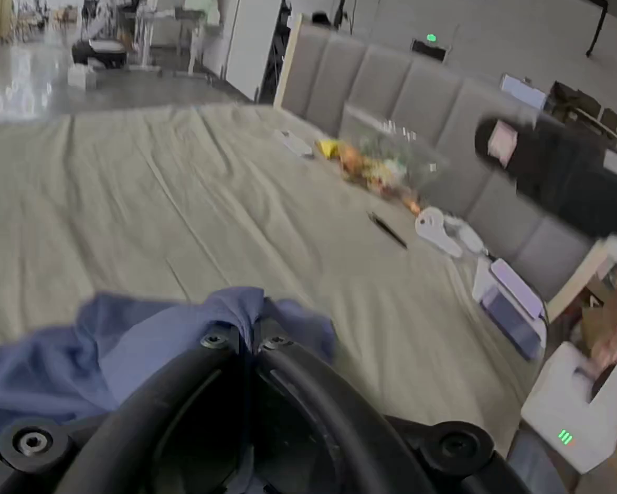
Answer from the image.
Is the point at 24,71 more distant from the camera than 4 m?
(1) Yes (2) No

2

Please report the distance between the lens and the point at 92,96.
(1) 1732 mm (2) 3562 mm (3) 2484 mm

1

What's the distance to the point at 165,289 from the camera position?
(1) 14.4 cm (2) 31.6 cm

2

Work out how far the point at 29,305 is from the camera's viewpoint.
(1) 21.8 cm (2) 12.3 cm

1

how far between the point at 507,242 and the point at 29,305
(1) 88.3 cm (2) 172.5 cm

1

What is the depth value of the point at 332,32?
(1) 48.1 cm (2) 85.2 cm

2

